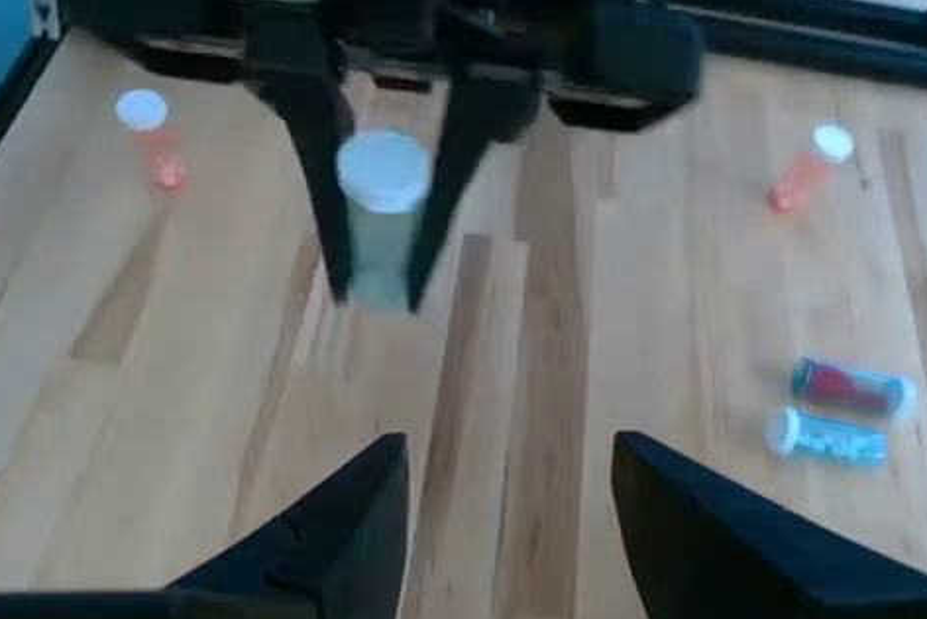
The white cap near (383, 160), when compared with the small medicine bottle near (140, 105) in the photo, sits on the right.
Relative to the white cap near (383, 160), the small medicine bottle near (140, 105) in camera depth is farther.
